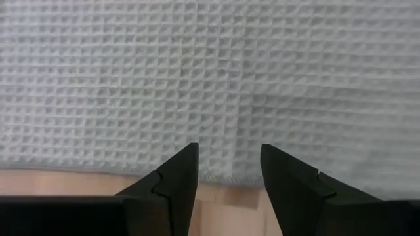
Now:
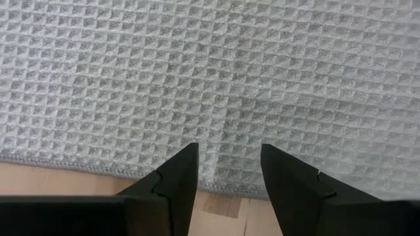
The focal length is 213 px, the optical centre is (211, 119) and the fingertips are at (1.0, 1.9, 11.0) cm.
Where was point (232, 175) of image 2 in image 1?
[249, 168]
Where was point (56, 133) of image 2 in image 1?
[85, 141]
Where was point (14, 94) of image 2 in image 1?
[48, 109]
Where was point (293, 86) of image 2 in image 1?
[301, 79]
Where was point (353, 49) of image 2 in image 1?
[357, 37]
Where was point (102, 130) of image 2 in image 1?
[126, 135]
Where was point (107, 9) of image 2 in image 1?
[122, 25]
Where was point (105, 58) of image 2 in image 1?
[124, 69]
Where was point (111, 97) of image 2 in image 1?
[131, 104]
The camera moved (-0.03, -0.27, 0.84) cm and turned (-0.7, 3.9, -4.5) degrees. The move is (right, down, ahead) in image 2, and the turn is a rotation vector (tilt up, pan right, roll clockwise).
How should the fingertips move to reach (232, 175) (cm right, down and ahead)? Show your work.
Match in image 1: (249, 168)
Lens distortion: small
Corrected for the turn = (249, 168) rotated by (0.7, -3.9, 4.5) degrees = (230, 167)
Disparity in y = 167 - 175 = -8 px, too small to triangulate
Depth ~ 13.1 cm
Right of the camera = (x - centre x) * depth / focal length = (232 - 211) * 13.1 / 213 = 1.3 cm
Down from the camera = (y - centre y) * depth / focal length = (175 - 119) * 13.1 / 213 = 3.4 cm
From the fingertips = (right, down, depth) - fingertips = (1.3, 3.4, 13.1) - (1.0, 1.9, 11.0) = (0.3, 1.5, 2.1) cm
If I closed now, would that point be between the fingertips? no
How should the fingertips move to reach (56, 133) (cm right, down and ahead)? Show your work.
Match in image 1: (85, 141)
Lens distortion: small
Corrected for the turn = (85, 141) rotated by (0.7, -3.9, 4.5) degrees = (63, 128)
Disparity in x = 63 - 56 = 7 px, too small to triangulate
Depth ~ 13.4 cm
Right of the camera ~ -9.9 cm
Down from the camera ~ 0.9 cm
From the fingertips = (right, down, depth) - fingertips = (-9.9, 0.9, 13.4) - (1.0, 1.9, 11.0) = (-10.9, -1.0, 2.4) cm
If I closed now, would that point be between the fingertips? no
